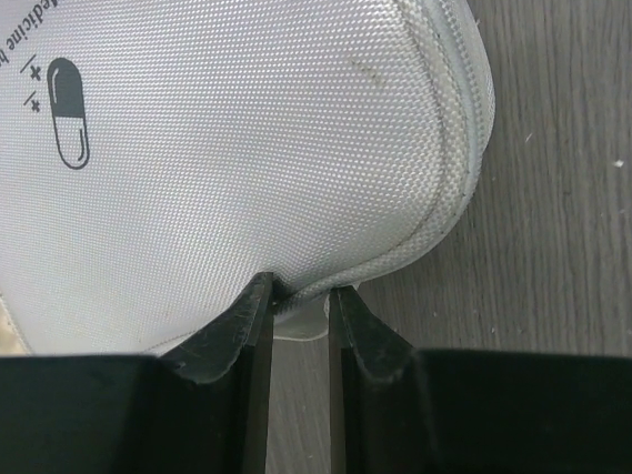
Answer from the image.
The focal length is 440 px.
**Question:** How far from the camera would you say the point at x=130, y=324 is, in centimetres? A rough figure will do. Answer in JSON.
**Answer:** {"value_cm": 18}

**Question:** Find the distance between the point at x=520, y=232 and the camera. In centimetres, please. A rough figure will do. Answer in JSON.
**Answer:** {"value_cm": 19}

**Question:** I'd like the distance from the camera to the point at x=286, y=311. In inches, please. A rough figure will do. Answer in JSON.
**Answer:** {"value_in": 6}

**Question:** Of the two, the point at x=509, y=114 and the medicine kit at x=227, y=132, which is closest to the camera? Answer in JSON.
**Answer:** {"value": "medicine kit at x=227, y=132"}

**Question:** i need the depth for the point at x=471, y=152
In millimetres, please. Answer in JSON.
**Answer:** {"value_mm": 111}

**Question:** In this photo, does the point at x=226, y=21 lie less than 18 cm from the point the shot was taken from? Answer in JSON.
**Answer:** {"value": true}

